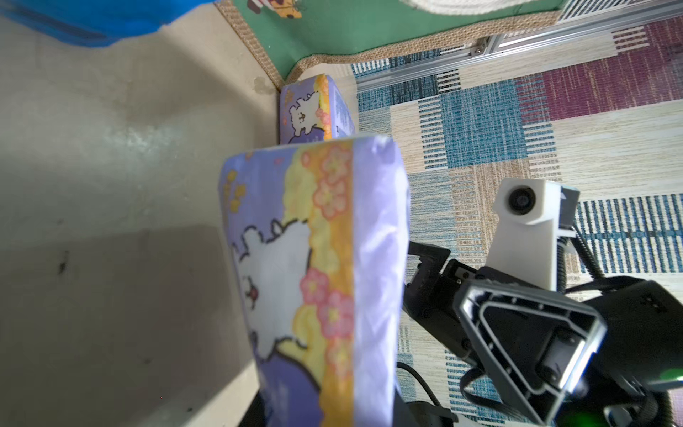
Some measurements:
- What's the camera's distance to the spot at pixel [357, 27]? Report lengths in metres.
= 0.195
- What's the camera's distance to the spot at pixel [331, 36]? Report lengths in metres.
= 0.205
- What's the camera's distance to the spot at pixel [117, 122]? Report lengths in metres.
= 0.088
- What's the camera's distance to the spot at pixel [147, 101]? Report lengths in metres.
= 0.099
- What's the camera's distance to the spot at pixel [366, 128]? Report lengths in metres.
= 0.742
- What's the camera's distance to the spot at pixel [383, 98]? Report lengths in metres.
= 0.738
